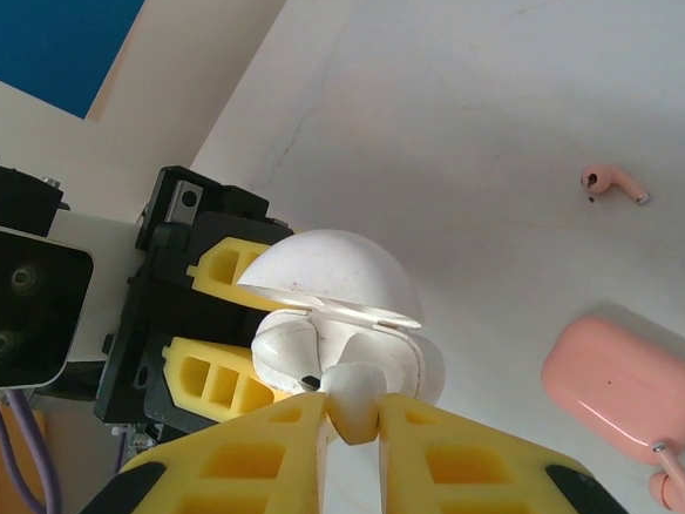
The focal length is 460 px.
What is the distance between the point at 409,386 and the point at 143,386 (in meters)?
0.096

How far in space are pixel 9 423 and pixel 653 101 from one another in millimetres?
824

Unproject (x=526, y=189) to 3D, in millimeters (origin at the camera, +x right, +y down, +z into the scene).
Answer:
(106, -39, 263)

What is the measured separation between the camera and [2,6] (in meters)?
0.502

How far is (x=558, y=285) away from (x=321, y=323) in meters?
0.171

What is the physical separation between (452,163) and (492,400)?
0.153 m

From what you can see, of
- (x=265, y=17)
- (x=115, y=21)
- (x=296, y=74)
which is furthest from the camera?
(x=265, y=17)

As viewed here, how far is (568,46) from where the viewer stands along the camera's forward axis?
0.890 ft

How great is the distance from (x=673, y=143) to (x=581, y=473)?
21.6 centimetres

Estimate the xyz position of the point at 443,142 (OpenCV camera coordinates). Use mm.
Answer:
(71, -80, 319)

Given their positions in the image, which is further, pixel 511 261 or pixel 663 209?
pixel 511 261

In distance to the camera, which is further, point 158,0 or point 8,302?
point 158,0

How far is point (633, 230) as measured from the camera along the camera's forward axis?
0.217 metres

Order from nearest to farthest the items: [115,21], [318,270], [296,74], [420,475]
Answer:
[420,475] < [318,270] < [296,74] < [115,21]

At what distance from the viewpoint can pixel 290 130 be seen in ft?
1.540

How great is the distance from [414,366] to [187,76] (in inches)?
25.04

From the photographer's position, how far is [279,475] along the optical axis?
0.061 meters

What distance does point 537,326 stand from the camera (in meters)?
0.236

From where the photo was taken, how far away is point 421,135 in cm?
33.6

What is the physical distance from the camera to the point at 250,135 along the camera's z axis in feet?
1.737

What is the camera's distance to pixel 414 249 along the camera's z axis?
30.9 centimetres

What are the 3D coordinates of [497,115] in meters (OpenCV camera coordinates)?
(0.100, -0.091, 0.293)

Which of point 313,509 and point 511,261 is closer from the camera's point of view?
point 313,509
